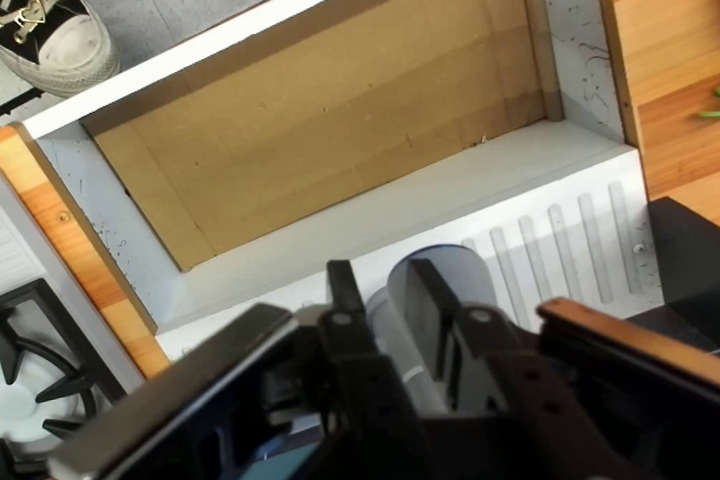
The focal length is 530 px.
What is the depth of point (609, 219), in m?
0.327
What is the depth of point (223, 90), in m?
0.383
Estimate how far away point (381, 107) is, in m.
0.398
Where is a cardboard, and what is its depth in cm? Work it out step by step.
Pixel: (388, 78)
Edge pixels: (128, 189), (527, 18)
Span in pixels = sqrt((527 - 128)^2 + (189 - 18)^2) = 434 px
Real span ≈ 31.7 cm
Depth = focal length * real span / span in pixels = 530 * 31.7 / 434 = 38.7 cm
